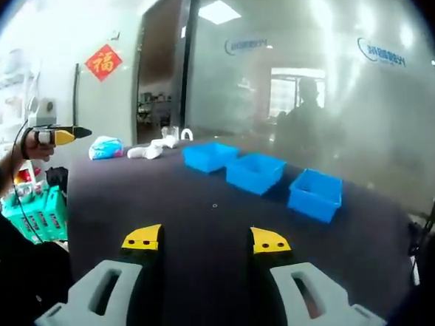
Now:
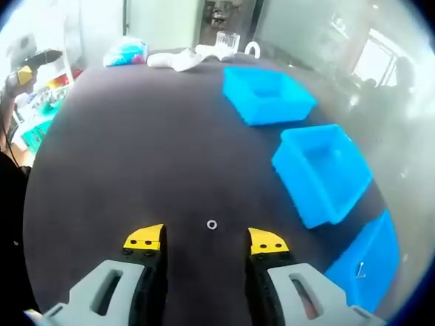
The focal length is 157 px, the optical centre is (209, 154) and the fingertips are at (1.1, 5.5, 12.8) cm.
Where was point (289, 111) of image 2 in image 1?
[225, 157]
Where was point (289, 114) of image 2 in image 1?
[225, 158]
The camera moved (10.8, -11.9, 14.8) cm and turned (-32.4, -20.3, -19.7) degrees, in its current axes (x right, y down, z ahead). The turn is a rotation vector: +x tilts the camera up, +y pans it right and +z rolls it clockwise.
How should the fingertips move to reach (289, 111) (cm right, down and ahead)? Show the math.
Match in image 1: (225, 157)
Lens distortion: too large to triangulate
Depth by eye ~ 24.2 cm
Right of the camera ~ 14.0 cm
Down from the camera ~ -7.6 cm
From the fingertips = (right, down, depth) - fingertips = (14.0, -7.6, 24.2) - (1.1, 5.5, 12.8) = (12.9, -13.1, 11.4) cm
Between the fingers? no
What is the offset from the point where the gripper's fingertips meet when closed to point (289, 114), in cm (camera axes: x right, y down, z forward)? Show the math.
Match in image 1: (225, 158)
Lens distortion: too large to triangulate
Depth by eye ~ 24.8 cm
Right of the camera ~ 14.2 cm
Down from the camera ~ -7.2 cm
From the fingertips = (right, down, depth) - fingertips = (14.2, -7.2, 24.8) - (1.1, 5.5, 12.8) = (13.1, -12.7, 12.0) cm
Between the fingers? no
